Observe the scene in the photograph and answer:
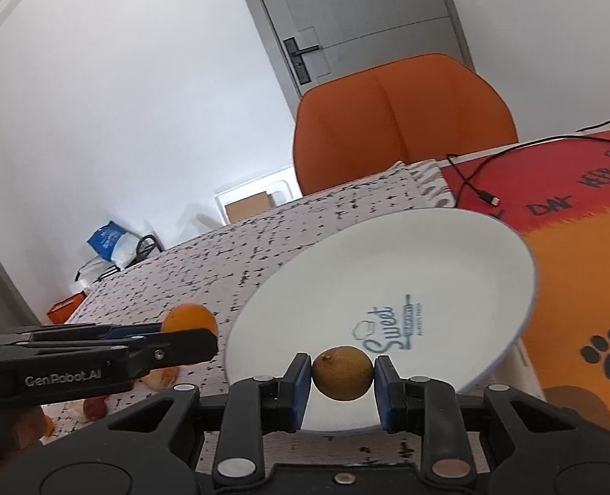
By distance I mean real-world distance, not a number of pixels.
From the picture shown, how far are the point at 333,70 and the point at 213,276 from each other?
1.405m

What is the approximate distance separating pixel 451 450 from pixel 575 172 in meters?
0.419

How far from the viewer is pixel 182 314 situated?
0.204 meters

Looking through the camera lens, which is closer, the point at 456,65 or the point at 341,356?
the point at 341,356

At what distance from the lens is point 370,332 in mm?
241

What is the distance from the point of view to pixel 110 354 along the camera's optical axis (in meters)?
0.132

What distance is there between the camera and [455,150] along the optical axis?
0.726m

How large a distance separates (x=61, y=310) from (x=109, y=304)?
2.242m

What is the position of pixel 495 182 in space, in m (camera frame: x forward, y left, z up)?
(0.388, -0.222, 0.081)

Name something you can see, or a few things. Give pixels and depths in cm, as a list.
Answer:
- small red fruit [95,407]: 27.9 cm
- small yellow-brown fruit [342,374]: 12.0 cm

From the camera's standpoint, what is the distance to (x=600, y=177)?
0.305m

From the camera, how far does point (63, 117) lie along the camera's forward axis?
173.3cm

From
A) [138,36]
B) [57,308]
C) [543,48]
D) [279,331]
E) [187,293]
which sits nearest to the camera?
[279,331]

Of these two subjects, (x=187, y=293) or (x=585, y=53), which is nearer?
(x=187, y=293)

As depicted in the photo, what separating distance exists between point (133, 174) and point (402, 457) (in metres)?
2.070

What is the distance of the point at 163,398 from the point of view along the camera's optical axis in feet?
0.269

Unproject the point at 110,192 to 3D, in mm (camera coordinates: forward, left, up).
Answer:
(1942, 1157, 341)

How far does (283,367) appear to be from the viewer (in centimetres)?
23.7
